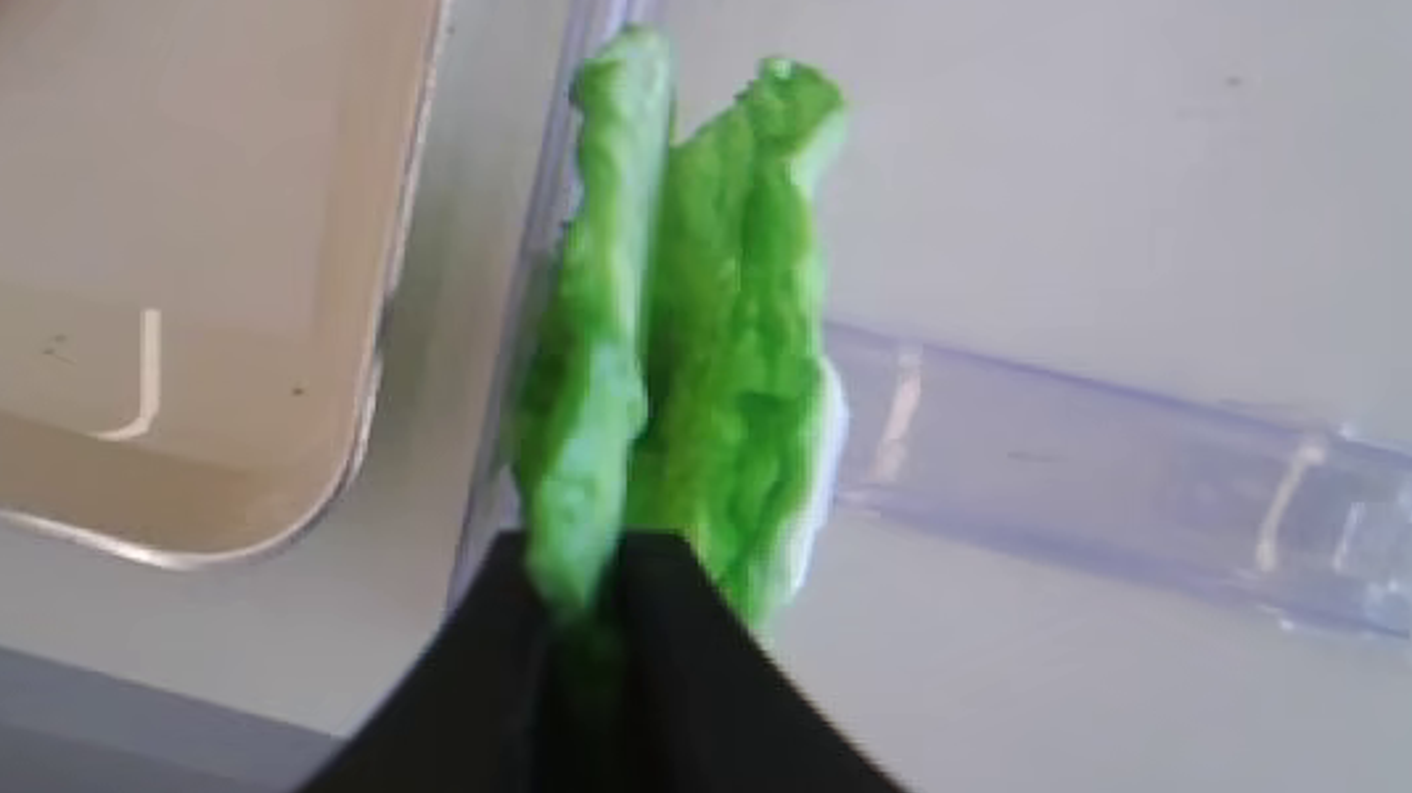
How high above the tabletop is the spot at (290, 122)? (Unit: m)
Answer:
0.00 meters.
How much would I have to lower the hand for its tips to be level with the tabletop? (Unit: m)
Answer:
0.12 meters.
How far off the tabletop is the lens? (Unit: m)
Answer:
0.23 meters.
